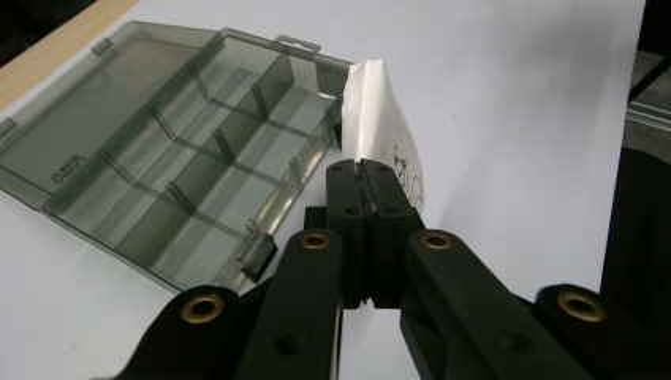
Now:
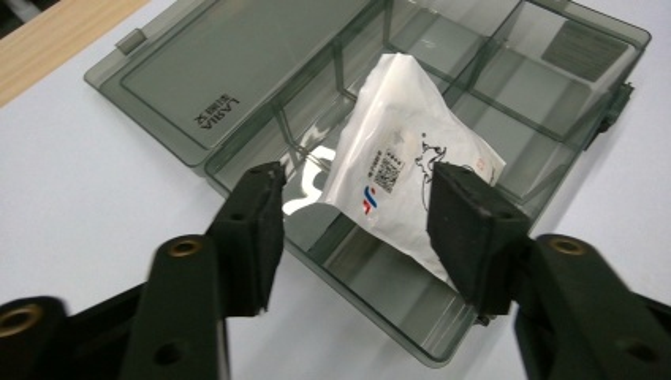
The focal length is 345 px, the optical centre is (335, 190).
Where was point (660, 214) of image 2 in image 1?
hidden
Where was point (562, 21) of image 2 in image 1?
[314, 64]
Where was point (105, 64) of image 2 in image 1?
out of view
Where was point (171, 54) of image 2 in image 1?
[38, 133]
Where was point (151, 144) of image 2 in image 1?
[20, 204]
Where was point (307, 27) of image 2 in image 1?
[148, 96]
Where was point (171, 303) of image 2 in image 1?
on the gripper
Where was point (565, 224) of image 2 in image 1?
hidden
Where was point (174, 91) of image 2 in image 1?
[38, 160]
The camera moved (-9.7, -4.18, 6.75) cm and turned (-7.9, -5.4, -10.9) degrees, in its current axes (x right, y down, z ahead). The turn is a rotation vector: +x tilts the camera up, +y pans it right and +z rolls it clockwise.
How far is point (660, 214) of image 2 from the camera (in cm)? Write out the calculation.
Same point in image 1: hidden, so can't triangulate
Estimated depth ≈ 17.7 cm
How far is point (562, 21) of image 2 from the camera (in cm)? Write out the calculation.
Same point in image 1: (314, 64)
Lens distortion: small
Corrected for the turn = (314, 64) rotated by (7.9, 5.4, 10.9) degrees = (377, 8)
Shift in x = 377 - 562 = -185 px
Pixels from centre = 377 - 335 = 42 px
Depth = (focal length * move right - pixels from centre * move ahead) / shift = (345 * (-9.7) - 42 * 6.75) / (-185) = (-3346.5 - 283.5) / (-185) = -3630 / (-185) = 19.6 cm
